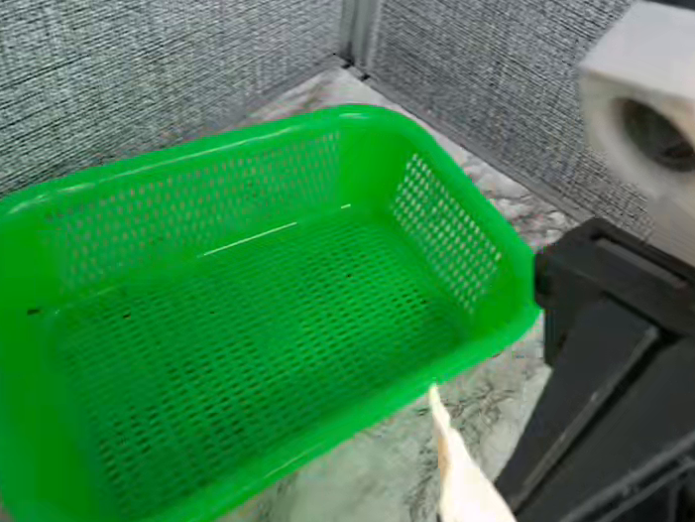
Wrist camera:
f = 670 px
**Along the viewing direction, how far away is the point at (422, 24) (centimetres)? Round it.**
The point at (422, 24) sits about 78 cm away.

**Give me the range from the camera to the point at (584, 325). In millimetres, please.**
161 mm from the camera.

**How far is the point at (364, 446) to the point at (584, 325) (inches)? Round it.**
It comes to 15 in.

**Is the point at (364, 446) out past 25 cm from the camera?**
Yes

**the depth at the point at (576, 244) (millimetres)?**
Close to 182 mm.

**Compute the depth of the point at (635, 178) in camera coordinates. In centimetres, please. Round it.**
I'd say 13 cm.

